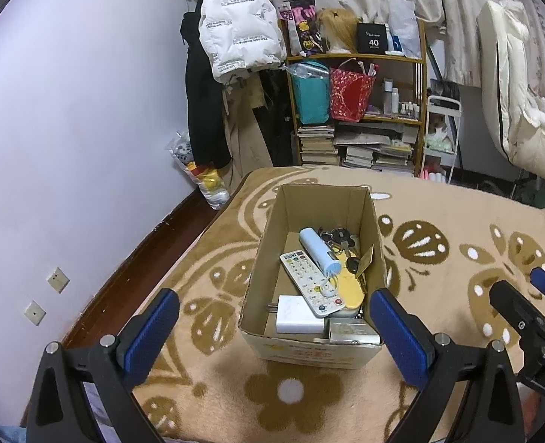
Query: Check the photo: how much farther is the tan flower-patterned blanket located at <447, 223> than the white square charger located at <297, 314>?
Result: 10.8 centimeters
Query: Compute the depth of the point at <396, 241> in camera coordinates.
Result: 38.6 centimeters
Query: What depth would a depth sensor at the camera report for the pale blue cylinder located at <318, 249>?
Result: 34.1 centimeters
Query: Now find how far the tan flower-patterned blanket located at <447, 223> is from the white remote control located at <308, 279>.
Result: 33.9 centimeters
